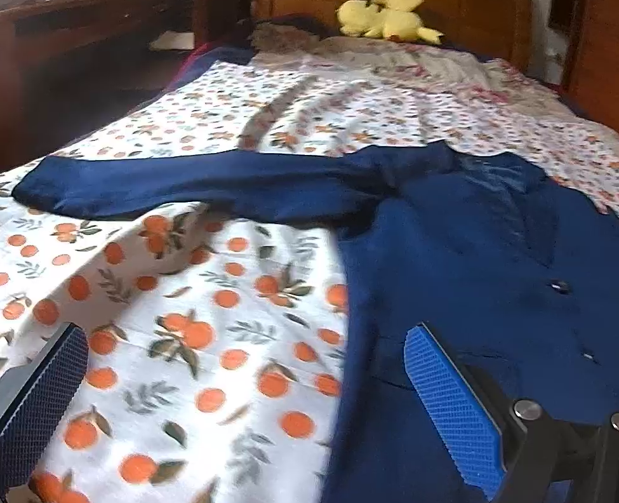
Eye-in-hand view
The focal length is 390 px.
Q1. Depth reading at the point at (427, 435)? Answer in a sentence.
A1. From the viewpoint of this photo, the point at (427, 435) is 0.233m away.

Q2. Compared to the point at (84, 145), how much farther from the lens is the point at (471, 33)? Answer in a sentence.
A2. Compared with the point at (84, 145), the point at (471, 33) is farther from the lens by 1.093m.

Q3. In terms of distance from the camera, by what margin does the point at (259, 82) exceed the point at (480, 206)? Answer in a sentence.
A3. How much farther the point at (259, 82) is than the point at (480, 206) from the camera: 0.429m.

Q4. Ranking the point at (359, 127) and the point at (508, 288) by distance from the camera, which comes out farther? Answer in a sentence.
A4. Comparing the point at (508, 288) and the point at (359, 127), the more distant object is the point at (359, 127).

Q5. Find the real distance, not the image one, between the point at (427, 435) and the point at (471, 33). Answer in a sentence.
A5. Going straight from the point at (427, 435) to the point at (471, 33) covers 2.005m.

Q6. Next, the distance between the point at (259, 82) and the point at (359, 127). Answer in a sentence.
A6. Between the point at (259, 82) and the point at (359, 127), the distance is 0.391m.

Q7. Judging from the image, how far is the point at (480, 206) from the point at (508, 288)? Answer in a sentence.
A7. A straight line from the point at (480, 206) to the point at (508, 288) would be 0.206m long.

